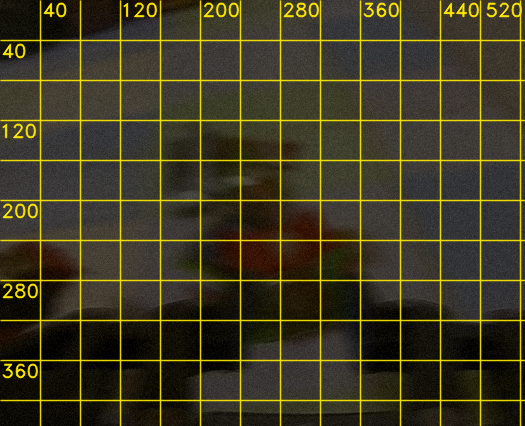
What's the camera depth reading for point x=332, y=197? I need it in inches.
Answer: 12.6 inches
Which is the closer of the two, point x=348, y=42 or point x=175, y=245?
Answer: point x=175, y=245
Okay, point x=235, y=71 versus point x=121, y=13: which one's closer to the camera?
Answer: point x=235, y=71
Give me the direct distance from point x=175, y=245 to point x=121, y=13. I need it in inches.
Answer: 18.2 inches
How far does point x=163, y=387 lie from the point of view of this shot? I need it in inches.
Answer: 2.7 inches
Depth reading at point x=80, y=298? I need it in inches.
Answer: 11.3 inches
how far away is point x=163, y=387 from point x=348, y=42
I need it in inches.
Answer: 18.7 inches
